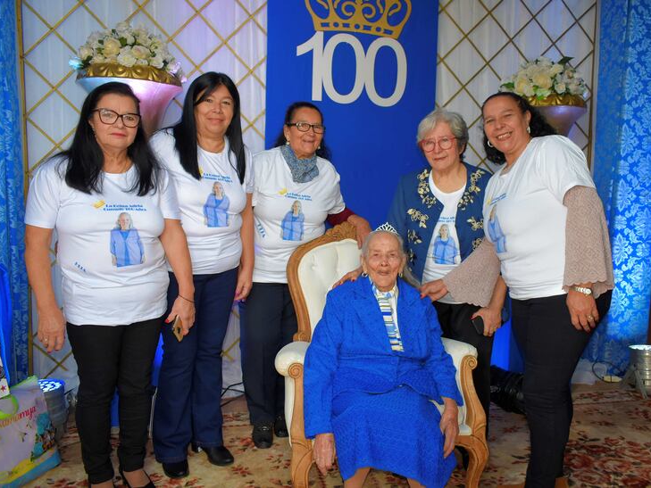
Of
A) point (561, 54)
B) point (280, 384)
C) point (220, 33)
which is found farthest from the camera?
point (561, 54)

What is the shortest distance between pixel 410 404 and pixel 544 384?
40 cm

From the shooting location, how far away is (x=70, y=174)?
67.1 inches

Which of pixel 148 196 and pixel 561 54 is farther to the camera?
pixel 561 54

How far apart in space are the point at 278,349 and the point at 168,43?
1627mm

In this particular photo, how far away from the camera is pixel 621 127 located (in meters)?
3.25

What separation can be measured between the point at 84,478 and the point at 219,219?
1.05 metres

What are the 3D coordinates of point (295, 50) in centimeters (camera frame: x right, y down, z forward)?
(-16, -102, 313)

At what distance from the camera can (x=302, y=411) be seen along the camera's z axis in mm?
1900

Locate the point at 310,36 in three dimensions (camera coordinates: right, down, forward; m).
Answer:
(-0.08, -1.10, 3.14)

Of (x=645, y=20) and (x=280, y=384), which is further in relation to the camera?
(x=645, y=20)

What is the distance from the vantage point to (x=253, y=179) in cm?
225

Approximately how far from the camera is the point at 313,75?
317cm

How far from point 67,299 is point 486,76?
8.88ft

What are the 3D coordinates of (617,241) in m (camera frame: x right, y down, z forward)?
(1.62, -0.01, 3.30)

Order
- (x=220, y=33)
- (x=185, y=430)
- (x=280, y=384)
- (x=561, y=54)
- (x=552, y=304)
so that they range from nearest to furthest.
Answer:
(x=552, y=304)
(x=185, y=430)
(x=280, y=384)
(x=220, y=33)
(x=561, y=54)

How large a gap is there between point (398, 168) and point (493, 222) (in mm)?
1576

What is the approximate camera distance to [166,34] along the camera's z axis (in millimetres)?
2955

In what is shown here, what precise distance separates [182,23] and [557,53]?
7.22 ft

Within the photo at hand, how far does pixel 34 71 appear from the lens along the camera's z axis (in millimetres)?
2782

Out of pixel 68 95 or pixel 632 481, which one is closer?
pixel 632 481

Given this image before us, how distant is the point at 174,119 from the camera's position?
3.03 meters

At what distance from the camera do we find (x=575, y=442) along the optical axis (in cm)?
251
